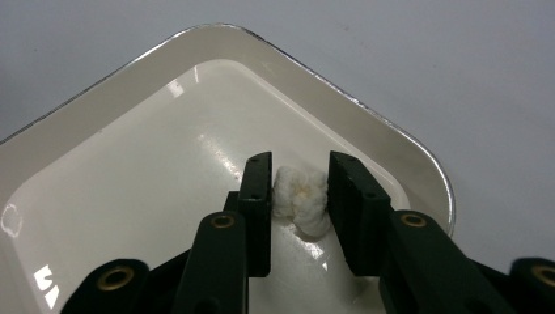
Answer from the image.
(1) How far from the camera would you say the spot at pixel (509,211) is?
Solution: approximately 10.7cm
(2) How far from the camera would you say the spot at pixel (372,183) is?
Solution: approximately 7.5cm
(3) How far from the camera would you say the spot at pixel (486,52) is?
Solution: approximately 14.7cm
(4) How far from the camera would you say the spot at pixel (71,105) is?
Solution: approximately 12.8cm
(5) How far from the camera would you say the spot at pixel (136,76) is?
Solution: approximately 14.1cm
